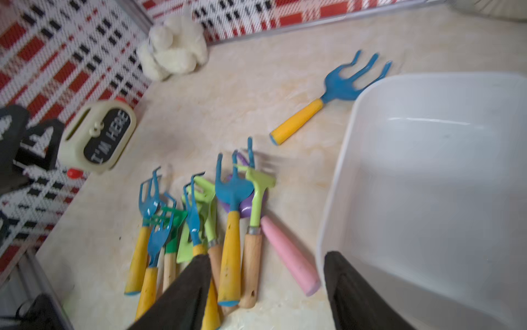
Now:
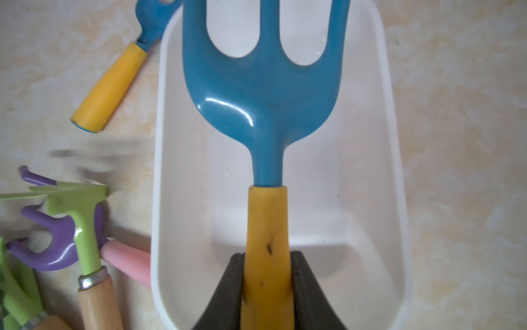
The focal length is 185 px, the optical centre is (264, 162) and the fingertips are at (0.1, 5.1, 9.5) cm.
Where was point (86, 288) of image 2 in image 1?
[251, 234]
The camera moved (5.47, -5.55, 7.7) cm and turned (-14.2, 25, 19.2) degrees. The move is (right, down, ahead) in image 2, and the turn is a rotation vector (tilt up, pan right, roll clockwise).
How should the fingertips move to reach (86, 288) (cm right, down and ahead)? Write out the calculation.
In image 1: (251, 234)
Lens distortion: small
Corrected for the turn = (251, 234) rotated by (14.2, -25, -19.2) degrees = (186, 204)
Disparity in x = 186 - 86 = 100 px
Pixels from centre = 186 - 264 = -78 px
Depth = (focal length * move right - pixels from centre * move ahead) / disparity = (185 * 5.47 - (-78) * 7.7) / 100 = (1011.95 - (-600.6)) / 100 = 1612.55 / 100 = 16.1 cm
Right of the camera ~ -15.5 cm
Down from the camera ~ 10.3 cm
Offset = (right, down, depth) - fingertips = (-15.5, 10.3, 16.1) - (0.1, 5.1, 9.5) = (-15.6, 5.2, 6.6) cm
Between the fingers? no
